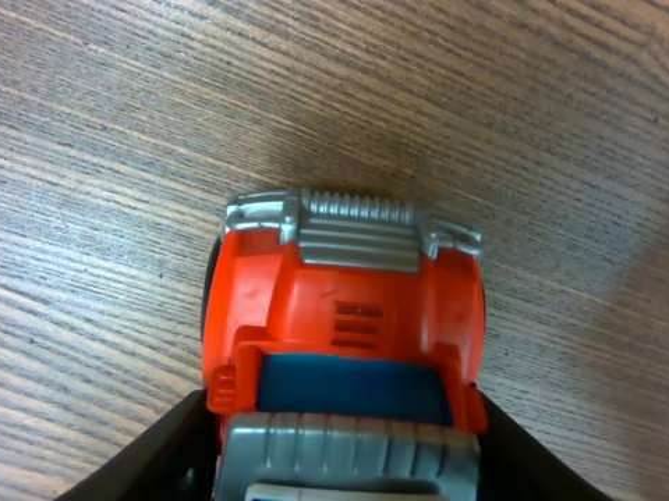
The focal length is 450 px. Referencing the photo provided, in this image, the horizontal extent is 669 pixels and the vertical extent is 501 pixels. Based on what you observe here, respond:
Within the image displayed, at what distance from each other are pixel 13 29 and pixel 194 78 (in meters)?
0.041

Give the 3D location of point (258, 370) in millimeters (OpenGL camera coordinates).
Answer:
(-13, -21, -78)

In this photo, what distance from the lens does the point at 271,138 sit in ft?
0.366

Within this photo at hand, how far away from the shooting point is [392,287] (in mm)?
81

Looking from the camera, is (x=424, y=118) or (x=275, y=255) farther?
(x=424, y=118)

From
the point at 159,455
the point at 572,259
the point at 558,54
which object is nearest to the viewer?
the point at 159,455

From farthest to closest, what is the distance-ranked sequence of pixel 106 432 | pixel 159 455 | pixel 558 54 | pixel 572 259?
pixel 106 432 → pixel 572 259 → pixel 558 54 → pixel 159 455

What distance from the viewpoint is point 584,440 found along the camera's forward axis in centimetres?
15.3

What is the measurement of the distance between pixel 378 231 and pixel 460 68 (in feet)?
0.158

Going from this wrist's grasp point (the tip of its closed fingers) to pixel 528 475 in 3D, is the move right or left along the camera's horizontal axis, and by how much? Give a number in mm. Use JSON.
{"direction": "right", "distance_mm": 26}

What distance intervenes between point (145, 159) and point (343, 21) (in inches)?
2.29

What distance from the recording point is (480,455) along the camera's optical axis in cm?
7.4

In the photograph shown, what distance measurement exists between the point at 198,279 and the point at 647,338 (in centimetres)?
13.5

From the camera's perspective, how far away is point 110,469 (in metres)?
0.061

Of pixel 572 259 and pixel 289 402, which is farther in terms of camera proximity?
pixel 572 259

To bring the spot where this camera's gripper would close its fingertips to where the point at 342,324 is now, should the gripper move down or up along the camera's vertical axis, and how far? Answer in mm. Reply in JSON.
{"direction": "up", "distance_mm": 21}

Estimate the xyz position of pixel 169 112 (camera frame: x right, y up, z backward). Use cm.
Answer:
(-4.0, 3.3, -10.9)

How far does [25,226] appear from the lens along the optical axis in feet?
0.395

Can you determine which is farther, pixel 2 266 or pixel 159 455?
pixel 2 266

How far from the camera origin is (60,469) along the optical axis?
0.157 meters

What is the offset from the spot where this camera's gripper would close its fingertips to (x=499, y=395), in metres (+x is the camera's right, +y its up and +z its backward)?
(0.053, -0.013, -0.049)

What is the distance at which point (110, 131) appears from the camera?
0.111 m

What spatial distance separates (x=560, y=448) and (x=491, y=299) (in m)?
0.068

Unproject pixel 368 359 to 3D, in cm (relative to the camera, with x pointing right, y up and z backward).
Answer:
(0.6, -1.9, -7.9)

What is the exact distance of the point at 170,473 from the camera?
0.070 m

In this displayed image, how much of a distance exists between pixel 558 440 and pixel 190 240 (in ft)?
0.449

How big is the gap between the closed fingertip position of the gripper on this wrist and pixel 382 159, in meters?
0.061
